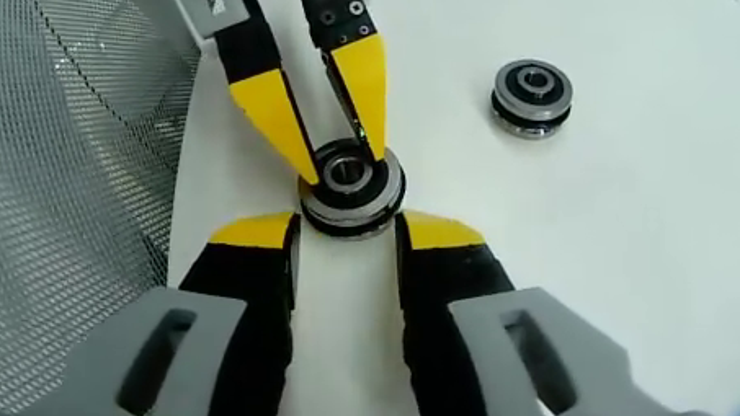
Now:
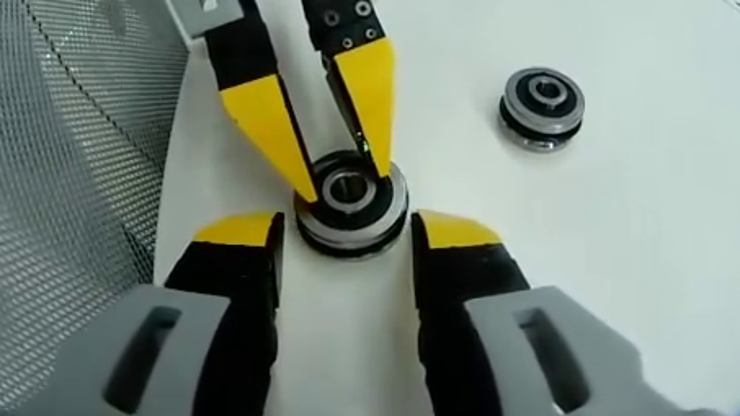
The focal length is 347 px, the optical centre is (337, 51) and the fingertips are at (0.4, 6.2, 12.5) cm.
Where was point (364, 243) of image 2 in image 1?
[363, 220]
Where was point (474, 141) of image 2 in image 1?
[465, 129]
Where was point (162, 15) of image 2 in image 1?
[174, 19]
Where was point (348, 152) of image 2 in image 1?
[347, 140]
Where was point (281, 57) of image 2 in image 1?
[284, 54]
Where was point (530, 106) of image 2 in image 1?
[519, 96]
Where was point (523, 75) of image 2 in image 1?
[512, 67]
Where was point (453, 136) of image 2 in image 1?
[445, 124]
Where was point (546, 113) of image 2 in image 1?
[535, 101]
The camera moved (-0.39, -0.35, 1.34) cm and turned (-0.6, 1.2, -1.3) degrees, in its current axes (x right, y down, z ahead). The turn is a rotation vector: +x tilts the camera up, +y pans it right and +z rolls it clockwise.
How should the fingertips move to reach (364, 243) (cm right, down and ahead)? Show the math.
Same point in image 1: (363, 220)
Lens distortion: too large to triangulate
Depth by eye ~ 10.4 cm
Right of the camera ~ 0.9 cm
Down from the camera ~ 6.5 cm
From the fingertips = (right, down, depth) - fingertips = (0.9, 6.5, 10.4) - (0.4, 6.2, 12.5) = (0.5, 0.3, -2.1) cm
Is that point where the fingertips would close? yes
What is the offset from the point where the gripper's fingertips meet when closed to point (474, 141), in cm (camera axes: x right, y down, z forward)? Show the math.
Same point in image 1: (465, 129)
Lens distortion: too large to triangulate
Depth by eye ~ 14.9 cm
Right of the camera ~ 6.4 cm
Down from the camera ~ 4.2 cm
From the fingertips = (right, down, depth) - fingertips = (6.4, 4.2, 14.9) - (0.4, 6.2, 12.5) = (6.0, -2.0, 2.4) cm
Is that point where the fingertips would close? no
